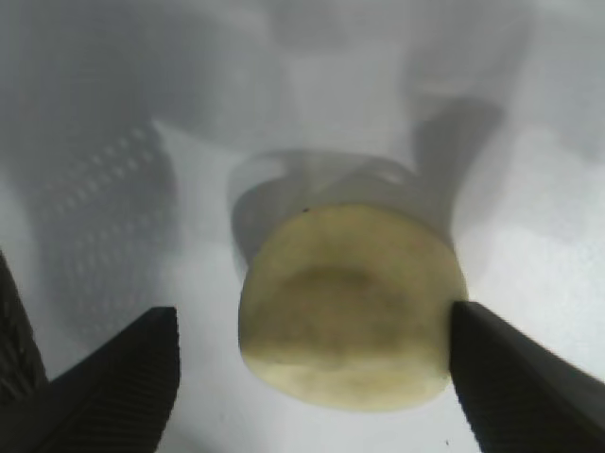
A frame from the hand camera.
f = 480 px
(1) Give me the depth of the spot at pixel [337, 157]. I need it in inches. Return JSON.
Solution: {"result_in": 5.1}
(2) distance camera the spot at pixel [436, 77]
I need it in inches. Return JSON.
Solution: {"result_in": 4.5}
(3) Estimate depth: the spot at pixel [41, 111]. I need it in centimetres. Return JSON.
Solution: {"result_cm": 14.4}
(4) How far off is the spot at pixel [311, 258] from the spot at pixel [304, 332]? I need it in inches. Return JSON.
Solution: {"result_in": 0.7}
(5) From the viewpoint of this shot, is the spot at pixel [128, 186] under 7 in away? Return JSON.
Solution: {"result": true}
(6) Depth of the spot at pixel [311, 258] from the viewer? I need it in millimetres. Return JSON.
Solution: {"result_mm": 121}
